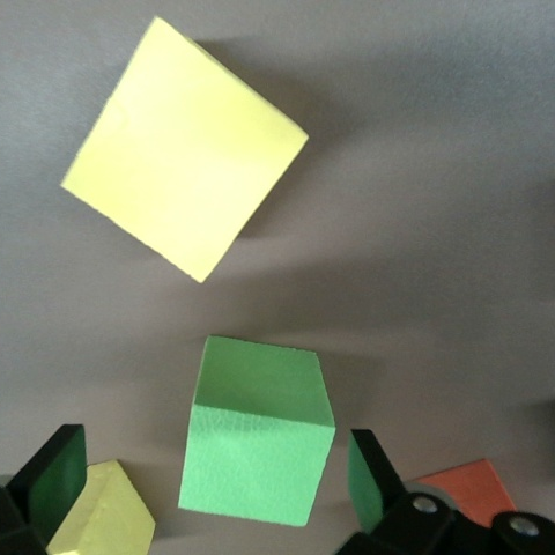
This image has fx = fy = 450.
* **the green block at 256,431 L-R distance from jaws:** 1.5 centimetres to the right
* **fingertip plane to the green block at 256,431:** 2.3 centimetres
